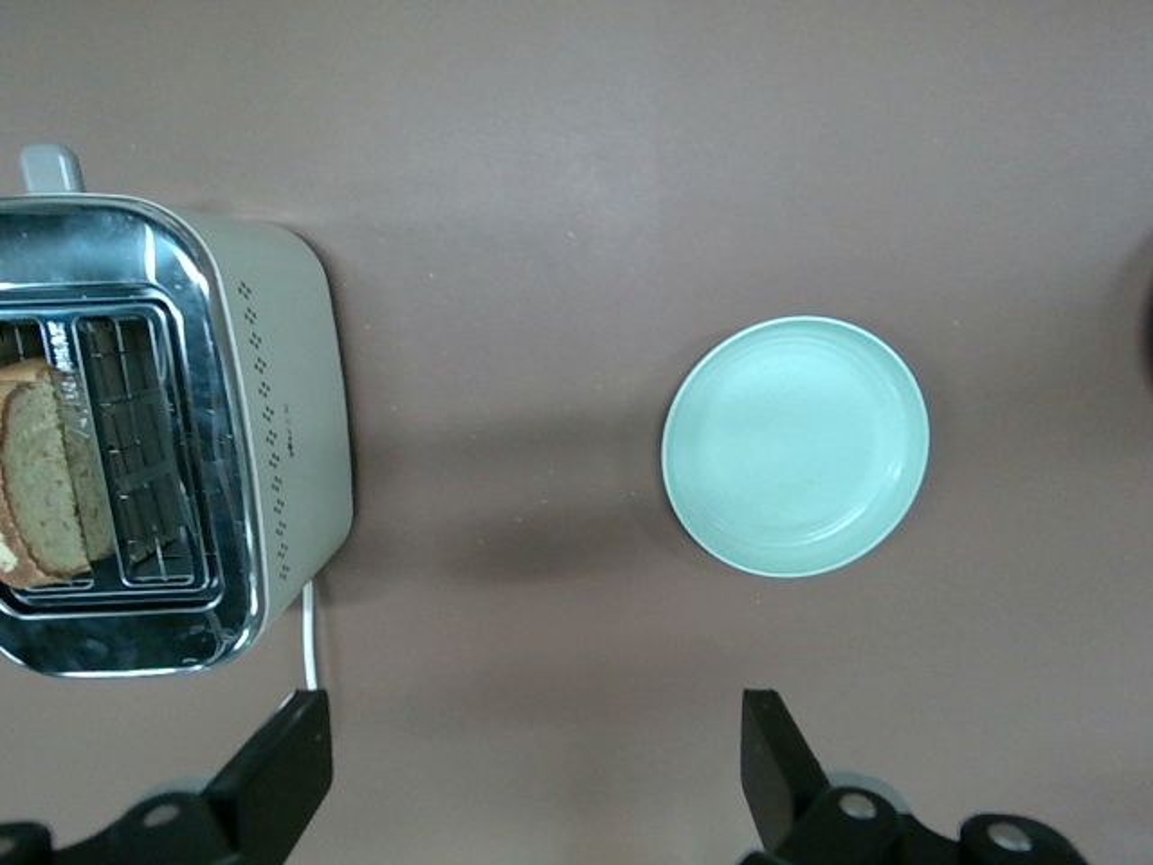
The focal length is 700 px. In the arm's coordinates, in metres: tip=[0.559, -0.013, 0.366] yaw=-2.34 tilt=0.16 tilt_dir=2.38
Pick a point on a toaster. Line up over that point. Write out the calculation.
Toaster: pixel (182, 325)
Where the gripper would land: (567, 402)
Error right in the image ~ -0.181 m
Error up in the image ~ 0.076 m
Image right, in the arm's axes = (cos(yaw), sin(yaw)) = (cos(-2.34), sin(-2.34)) = (-0.696, -0.718)
Image up, in the arm's axes = (-sin(yaw), cos(yaw)) = (0.718, -0.696)
Move = error right * image right + error up * image up = -0.181 * (-0.696, -0.718) + 0.076 * (0.718, -0.696) = (0.181, 0.077) m
Goal = tip + move = (0.559, -0.013) + (0.181, 0.077) = (0.740, 0.064) m
Distance to move = sqrt(0.181**2 + 0.077**2) = 0.197 m
Already lined up (within 0.02 m)? 0.197 >= 0.02, so no
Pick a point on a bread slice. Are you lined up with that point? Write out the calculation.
Bread slice: pixel (54, 494)
Where the gripper would land: (567, 402)
Error right in the image ~ -0.243 m
Error up in the image ~ -0.002 m
Image right, in the arm's axes = (cos(yaw), sin(yaw)) = (cos(-2.34), sin(-2.34)) = (-0.696, -0.718)
Image up, in the arm's axes = (-sin(yaw), cos(yaw)) = (0.718, -0.696)
Move = error right * image right + error up * image up = -0.243 * (-0.696, -0.718) + (-0.002) * (0.718, -0.696) = (0.168, 0.176) m
Goal = tip + move = (0.559, -0.013) + (0.168, 0.176) = (0.727, 0.163) m
Distance to move = sqrt(0.168**2 + 0.176**2) = 0.243 m
Lined up (within 0.02 m)? 0.243 >= 0.02, so no
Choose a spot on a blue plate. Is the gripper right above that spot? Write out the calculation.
Blue plate: pixel (795, 451)
Where the gripper would land: (567, 402)
Error right in the image ~ 0.173 m
Error up in the image ~ -0.041 m
Image right, in the arm's axes = (cos(yaw), sin(yaw)) = (cos(-2.34), sin(-2.34)) = (-0.696, -0.718)
Image up, in the arm's axes = (-sin(yaw), cos(yaw)) = (0.718, -0.696)
Move = error right * image right + error up * image up = 0.173 * (-0.696, -0.718) + (-0.041) * (0.718, -0.696) = (-0.150, -0.096) m
Goal = tip + move = (0.559, -0.013) + (-0.150, -0.096) = (0.409, -0.109) m
Distance to move = sqrt((-0.150)**2 + (-0.096)**2) = 0.178 m
Lined up (within 0.02 m)? 0.178 >= 0.02, so no
